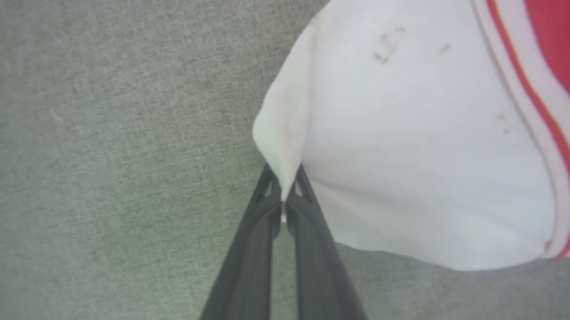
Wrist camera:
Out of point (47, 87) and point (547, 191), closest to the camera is point (547, 191).
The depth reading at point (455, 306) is 110 mm.
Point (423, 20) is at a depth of 86 mm.
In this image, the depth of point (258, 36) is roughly 94 mm.
